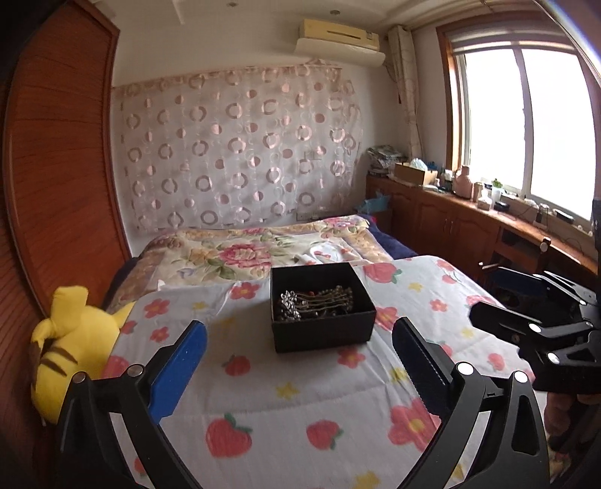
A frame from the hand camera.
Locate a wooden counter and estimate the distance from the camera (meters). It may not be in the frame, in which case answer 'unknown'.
(469, 222), 1.16 m
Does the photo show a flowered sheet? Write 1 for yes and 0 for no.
1
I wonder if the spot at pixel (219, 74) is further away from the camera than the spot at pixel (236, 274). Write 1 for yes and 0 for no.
1
